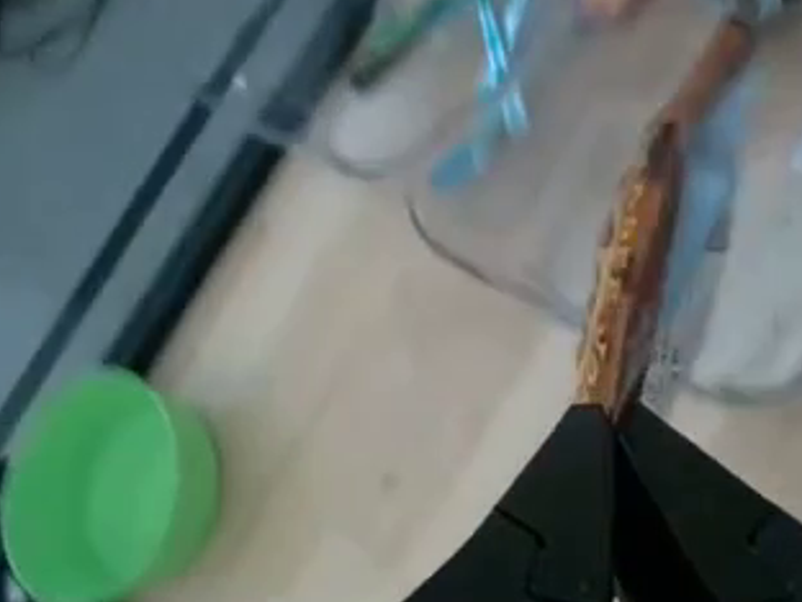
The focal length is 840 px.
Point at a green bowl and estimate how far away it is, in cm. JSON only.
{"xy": [111, 479], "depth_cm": 46.0}
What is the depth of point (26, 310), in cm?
185.2
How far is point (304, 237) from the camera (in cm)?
46.8
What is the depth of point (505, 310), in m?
0.407
